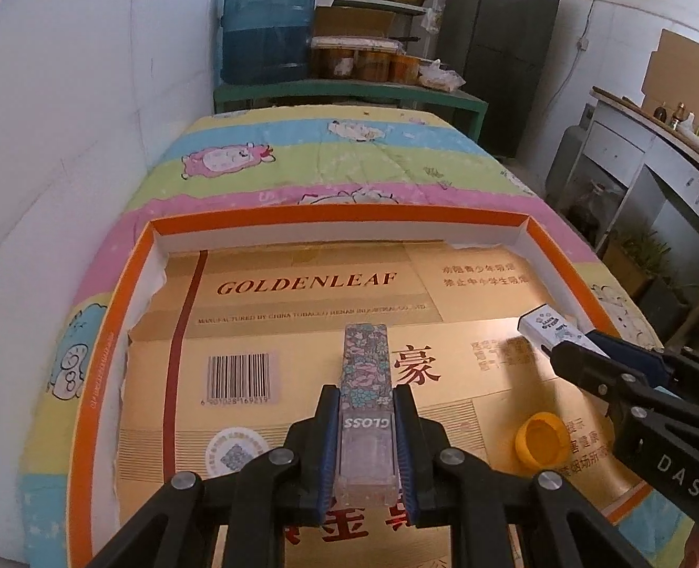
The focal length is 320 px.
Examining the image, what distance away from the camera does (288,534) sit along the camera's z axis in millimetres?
99

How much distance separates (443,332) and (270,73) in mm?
861

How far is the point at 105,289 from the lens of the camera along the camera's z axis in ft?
0.62

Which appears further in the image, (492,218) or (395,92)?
(395,92)

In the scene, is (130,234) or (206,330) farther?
(130,234)

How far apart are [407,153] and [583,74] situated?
201.1 centimetres

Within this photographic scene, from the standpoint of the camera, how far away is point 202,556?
4.4 cm

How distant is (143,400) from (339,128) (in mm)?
444

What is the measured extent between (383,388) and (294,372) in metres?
0.05

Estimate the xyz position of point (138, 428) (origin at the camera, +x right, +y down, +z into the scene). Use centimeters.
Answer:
(-10.2, 6.6, 11.8)

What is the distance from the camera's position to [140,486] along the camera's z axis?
0.10m

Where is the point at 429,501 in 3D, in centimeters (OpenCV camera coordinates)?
(1.7, 4.8, 5.8)

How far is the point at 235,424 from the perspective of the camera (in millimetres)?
128

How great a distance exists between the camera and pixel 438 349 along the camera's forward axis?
6.58 inches

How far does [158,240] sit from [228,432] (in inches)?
6.03

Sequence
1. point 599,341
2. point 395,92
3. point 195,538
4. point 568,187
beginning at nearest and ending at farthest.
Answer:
point 195,538
point 599,341
point 395,92
point 568,187

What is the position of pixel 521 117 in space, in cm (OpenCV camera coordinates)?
(113.3, -115.8, 174.4)

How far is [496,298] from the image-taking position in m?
0.20

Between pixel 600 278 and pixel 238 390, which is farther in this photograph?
pixel 600 278

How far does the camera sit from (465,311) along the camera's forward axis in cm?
19.1

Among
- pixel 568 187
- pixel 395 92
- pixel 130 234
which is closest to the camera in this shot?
pixel 130 234

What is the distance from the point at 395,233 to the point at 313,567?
8.40 inches

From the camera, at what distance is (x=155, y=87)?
1.108 feet
